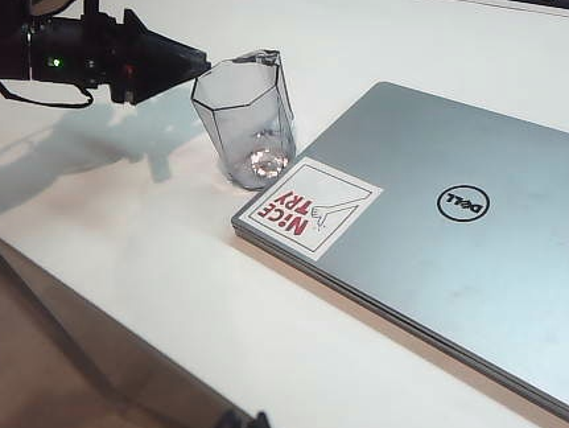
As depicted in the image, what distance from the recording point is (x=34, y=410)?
1.415m

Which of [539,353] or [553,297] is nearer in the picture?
[539,353]

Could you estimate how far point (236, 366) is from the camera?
0.440m

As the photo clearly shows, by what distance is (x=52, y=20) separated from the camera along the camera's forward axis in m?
0.524

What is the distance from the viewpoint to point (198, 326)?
1.547ft

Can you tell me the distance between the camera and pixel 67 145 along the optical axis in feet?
2.268

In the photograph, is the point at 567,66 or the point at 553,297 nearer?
the point at 553,297

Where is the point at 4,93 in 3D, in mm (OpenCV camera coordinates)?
(-293, -127, 640)

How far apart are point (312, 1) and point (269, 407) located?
1.905 feet

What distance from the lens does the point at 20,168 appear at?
2.229 feet

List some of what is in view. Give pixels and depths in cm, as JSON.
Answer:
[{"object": "cup", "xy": [248, 127], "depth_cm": 51.8}]

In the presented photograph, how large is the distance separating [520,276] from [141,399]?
1130mm

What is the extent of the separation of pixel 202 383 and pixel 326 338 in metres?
0.095

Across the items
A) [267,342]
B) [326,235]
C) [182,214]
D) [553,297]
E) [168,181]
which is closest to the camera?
[553,297]

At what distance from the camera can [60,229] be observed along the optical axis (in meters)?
0.590

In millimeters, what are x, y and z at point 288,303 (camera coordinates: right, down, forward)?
(3, 69, 469)

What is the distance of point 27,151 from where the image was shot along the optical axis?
0.700m

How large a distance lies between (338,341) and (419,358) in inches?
2.30
